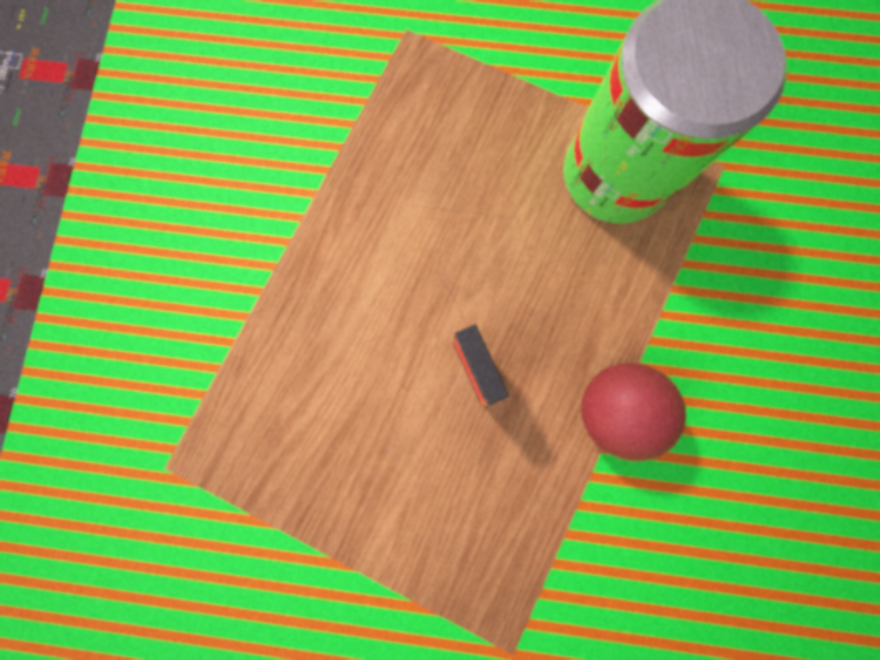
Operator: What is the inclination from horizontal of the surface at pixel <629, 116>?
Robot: about 90 deg
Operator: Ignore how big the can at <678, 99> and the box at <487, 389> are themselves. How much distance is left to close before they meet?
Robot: about 115 mm
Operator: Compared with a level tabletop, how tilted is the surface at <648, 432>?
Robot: about 22 deg
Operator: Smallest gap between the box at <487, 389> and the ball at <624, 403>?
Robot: about 47 mm
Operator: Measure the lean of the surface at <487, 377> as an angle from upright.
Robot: about 90 deg
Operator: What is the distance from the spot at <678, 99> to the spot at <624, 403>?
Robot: about 145 mm
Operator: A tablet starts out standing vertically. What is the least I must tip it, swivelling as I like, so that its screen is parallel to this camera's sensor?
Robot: about 82 deg
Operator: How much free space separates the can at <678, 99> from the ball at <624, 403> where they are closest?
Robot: about 95 mm
